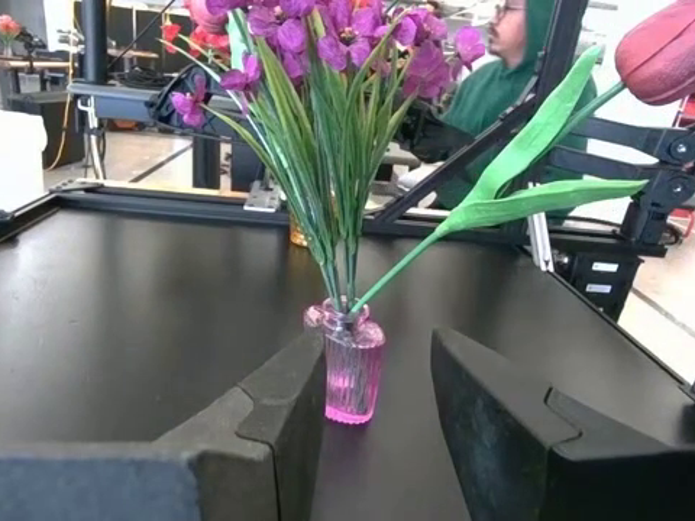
Which of the spot at pixel (674,433) and the spot at pixel (403,280) is at the greater distance from the camera? Answer in JSON. -> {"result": "spot at pixel (403,280)"}
How far is the spot at pixel (36,475) from where the picture was taken in inches? Answer in JSON. -> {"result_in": 1.4}
Tell me how far into the scene the spot at pixel (329,488) sits, measured from the camera. Answer in inches. Answer in JSON. -> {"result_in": 11.1}
Would the spot at pixel (39,258) be more than 34 inches from the camera in this shot? Answer in JSON. -> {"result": false}
Of the spot at pixel (38,84) and the spot at pixel (306,385), which one is farther from the camera? Answer in JSON. -> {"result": "spot at pixel (38,84)"}
Report the point-to-point distance between the spot at pixel (39,258) and the spot at pixel (306,385). Answer in inches. Answer in JSON. -> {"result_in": 23.2}
What's the length of the vector from the spot at pixel (403,280) to the spot at pixel (36,475) in inches? Answer in JSON. -> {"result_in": 22.4}
